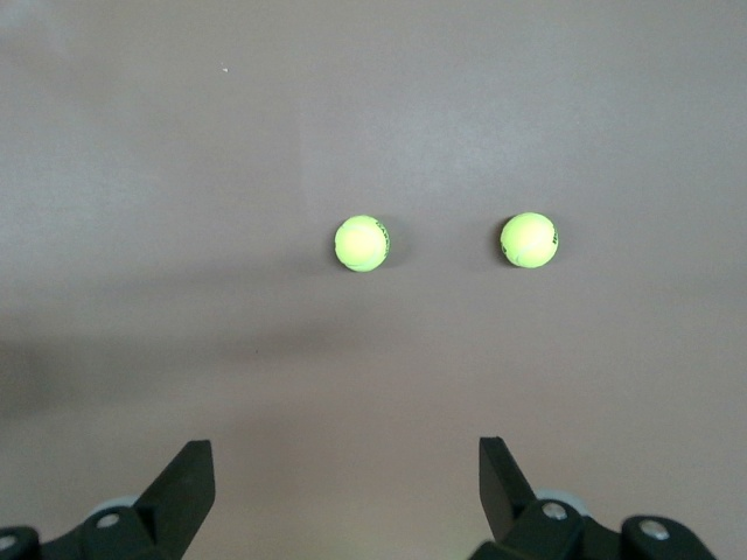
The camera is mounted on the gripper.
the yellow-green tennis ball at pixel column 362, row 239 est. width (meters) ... 0.064
